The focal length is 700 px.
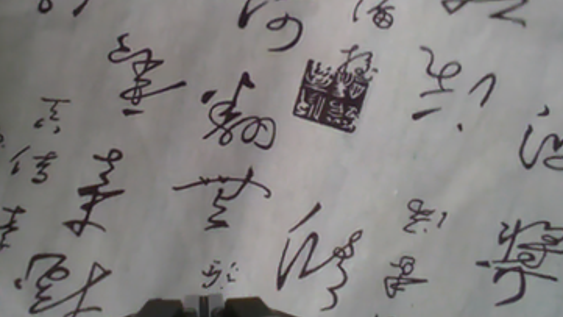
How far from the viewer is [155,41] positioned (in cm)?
33.4

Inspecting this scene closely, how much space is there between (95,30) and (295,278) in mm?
154

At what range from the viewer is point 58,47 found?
1.080 feet

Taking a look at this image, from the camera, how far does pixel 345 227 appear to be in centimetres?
34.7

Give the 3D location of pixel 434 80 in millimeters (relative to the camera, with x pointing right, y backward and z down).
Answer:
(74, -348, -38)

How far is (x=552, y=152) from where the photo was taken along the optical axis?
13.99 inches

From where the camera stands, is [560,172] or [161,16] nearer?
[161,16]

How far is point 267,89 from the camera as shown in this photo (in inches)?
13.38

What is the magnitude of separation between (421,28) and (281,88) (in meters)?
0.074

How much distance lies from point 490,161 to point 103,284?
19.5 centimetres

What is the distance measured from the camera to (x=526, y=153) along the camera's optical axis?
0.354 metres

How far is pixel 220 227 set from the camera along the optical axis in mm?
340

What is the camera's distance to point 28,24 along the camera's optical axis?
327 mm

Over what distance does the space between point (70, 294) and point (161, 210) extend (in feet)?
0.192

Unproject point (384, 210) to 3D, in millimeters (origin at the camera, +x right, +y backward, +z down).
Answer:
(49, -348, 25)

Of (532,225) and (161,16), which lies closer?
(161,16)

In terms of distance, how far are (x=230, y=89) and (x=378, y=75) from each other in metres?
0.072

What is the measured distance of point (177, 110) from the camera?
336 mm

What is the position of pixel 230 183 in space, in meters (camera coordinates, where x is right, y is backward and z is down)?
(-0.025, -0.340, 0.012)

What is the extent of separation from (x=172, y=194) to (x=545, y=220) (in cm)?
18.0

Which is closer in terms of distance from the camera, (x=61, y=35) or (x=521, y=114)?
(x=61, y=35)
